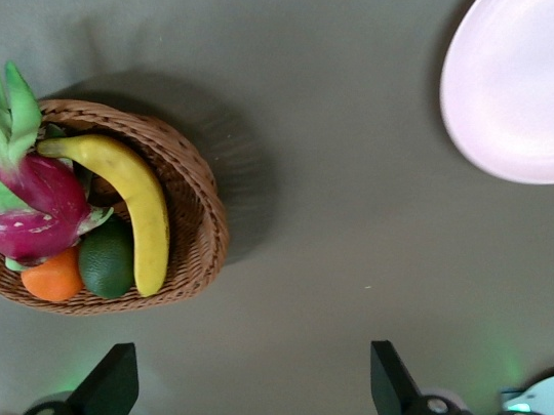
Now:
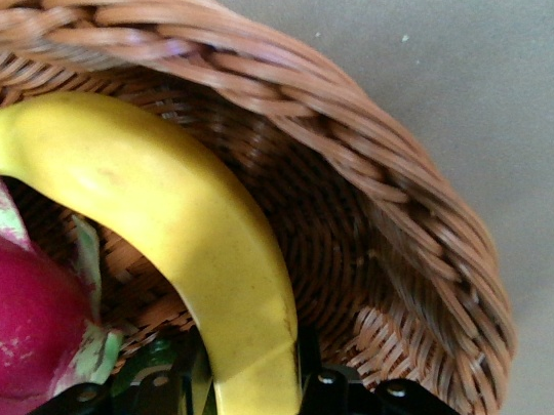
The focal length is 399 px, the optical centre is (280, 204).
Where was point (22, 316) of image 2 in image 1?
[74, 196]
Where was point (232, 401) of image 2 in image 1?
[144, 242]
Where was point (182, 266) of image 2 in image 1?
[139, 193]
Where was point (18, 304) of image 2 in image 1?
[73, 192]
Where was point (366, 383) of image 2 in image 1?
[196, 253]
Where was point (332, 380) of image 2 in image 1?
on the gripper
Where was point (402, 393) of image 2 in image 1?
on the gripper
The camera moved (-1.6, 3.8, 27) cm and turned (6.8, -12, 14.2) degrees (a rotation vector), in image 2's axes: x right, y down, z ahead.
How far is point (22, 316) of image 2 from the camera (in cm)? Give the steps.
Match in image 1: (74, 196)
Lens distortion: small
Without the rotation = (74, 196) rotated by (-6.8, 12, -14.2) degrees = (178, 280)
Disparity in x = 178 - 22 = 156 px
Pixels from centre = 178 - 280 = -102 px
Depth = (focal length * move right - pixels from centre * move ahead) / disparity = (399 * (-1.6) - (-102) * 27) / 156 = (-638.4 - (-2754)) / 156 = 2115.6 / 156 = 13.6 cm
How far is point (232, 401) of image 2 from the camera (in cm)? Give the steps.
Match in image 1: (144, 242)
Lens distortion: small
Without the rotation = (144, 242) rotated by (-6.8, 12, -14.2) degrees = (248, 309)
Disparity in y = 309 - 401 = -92 px
Pixels from centre = 309 - 204 = 105 px
Depth = (focal length * move down - pixels from centre * move ahead) / disparity = (399 * 3.8 - 105 * 27) / (-92) = (1516.2 - 2835) / (-92) = -1318.8 / (-92) = 14.3 cm
